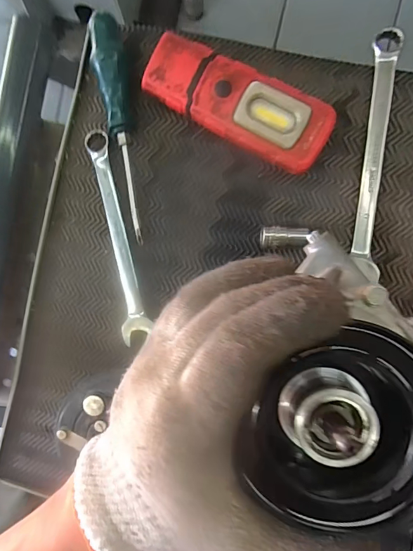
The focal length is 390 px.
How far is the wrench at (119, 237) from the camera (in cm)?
36.8
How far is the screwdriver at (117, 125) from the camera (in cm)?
34.7
